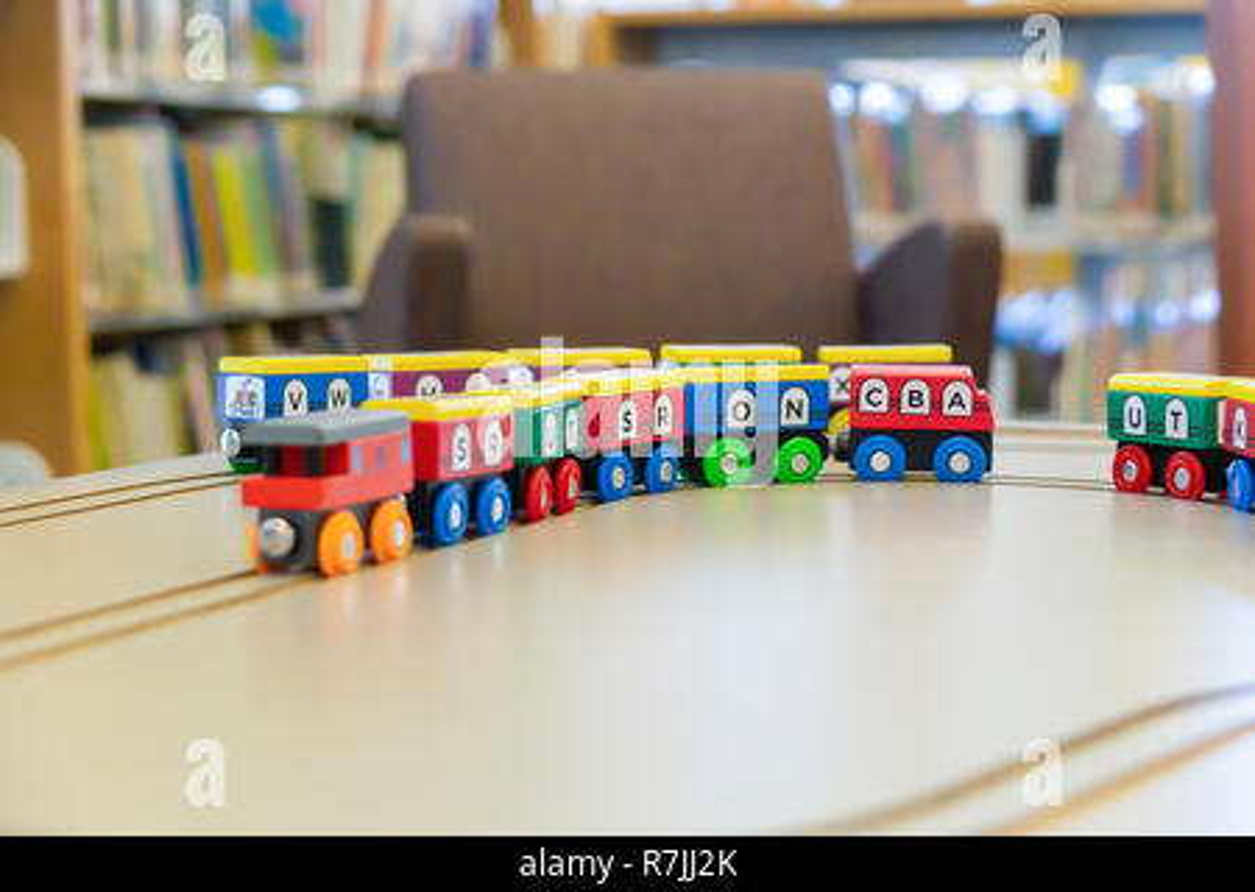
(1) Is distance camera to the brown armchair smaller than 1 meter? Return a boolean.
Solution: false
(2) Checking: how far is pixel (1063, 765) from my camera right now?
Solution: 1.02 meters
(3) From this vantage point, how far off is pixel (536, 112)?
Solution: 2.33 meters
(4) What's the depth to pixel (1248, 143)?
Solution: 2.48 meters
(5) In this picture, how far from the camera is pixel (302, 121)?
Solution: 2.92 meters
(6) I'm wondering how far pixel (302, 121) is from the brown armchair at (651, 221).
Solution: 0.78 meters
